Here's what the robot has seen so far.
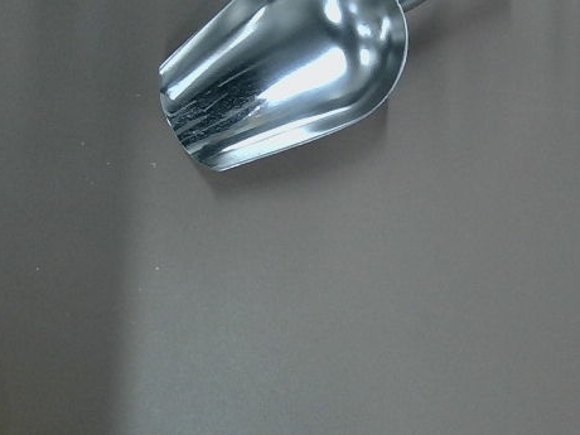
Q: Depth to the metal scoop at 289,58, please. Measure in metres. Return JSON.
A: {"result_m": 0.326}
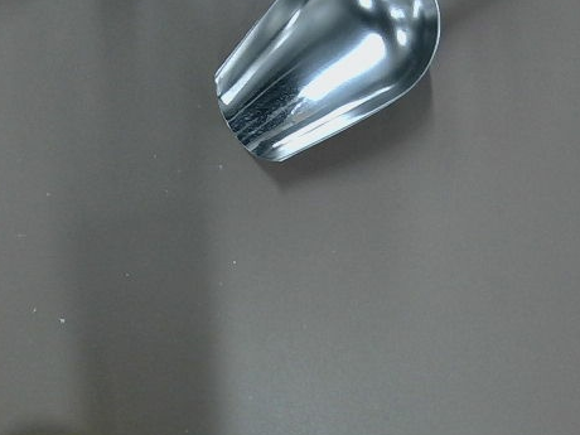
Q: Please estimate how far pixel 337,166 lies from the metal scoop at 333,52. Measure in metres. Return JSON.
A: {"result_m": 0.073}
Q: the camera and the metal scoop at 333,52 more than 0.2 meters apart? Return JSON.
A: {"result": true}
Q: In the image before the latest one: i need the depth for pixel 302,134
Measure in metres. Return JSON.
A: {"result_m": 0.339}
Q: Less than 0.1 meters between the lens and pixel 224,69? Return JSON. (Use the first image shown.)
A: {"result": false}
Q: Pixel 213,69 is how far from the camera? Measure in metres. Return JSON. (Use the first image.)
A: {"result_m": 0.331}
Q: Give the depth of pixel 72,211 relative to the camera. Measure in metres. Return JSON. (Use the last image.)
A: {"result_m": 0.384}
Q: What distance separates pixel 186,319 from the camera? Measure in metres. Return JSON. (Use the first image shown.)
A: {"result_m": 0.361}
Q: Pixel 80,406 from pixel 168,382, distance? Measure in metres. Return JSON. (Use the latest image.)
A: {"result_m": 0.059}
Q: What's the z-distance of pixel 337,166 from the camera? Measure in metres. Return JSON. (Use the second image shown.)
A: {"result_m": 0.380}
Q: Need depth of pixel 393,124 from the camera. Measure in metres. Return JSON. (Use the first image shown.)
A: {"result_m": 0.364}
